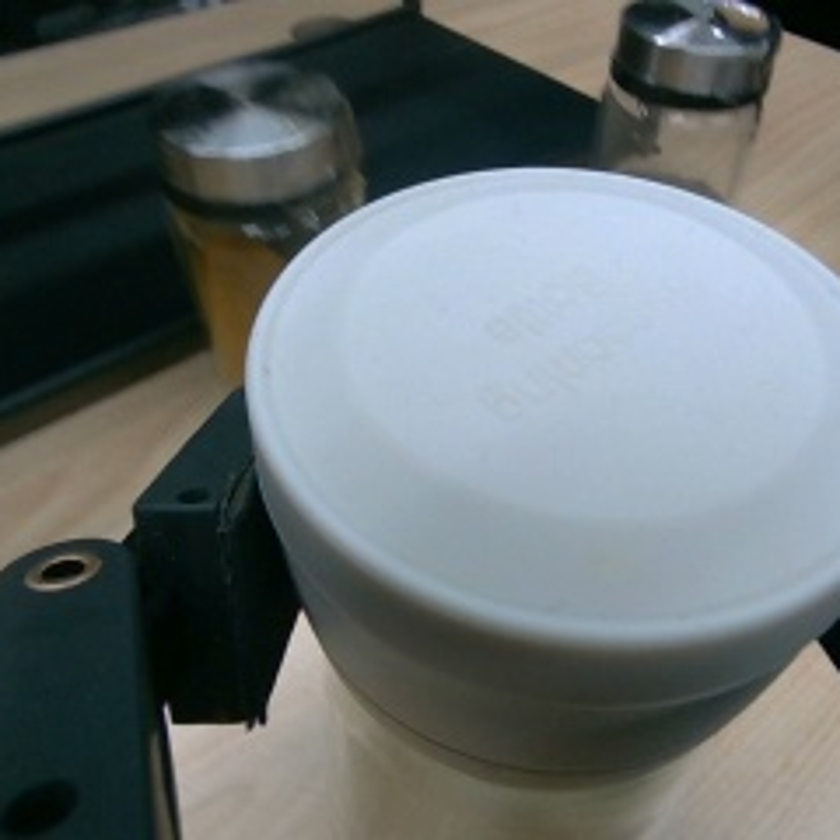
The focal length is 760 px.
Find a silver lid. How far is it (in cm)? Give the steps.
Location: (698, 43)
Edge pixels: (617, 50), (775, 50)
Size in the image = 775 − 617 = 158 px
True size ≈ 5.0 cm
Depth = focal length × true size ÷ size in the image = 760 × 5.0 ÷ 158 = 24.1 cm
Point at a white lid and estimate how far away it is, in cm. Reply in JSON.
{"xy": [579, 404], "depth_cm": 6.9}
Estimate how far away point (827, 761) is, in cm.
19.2
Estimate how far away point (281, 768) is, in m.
0.185
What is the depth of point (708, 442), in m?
0.067
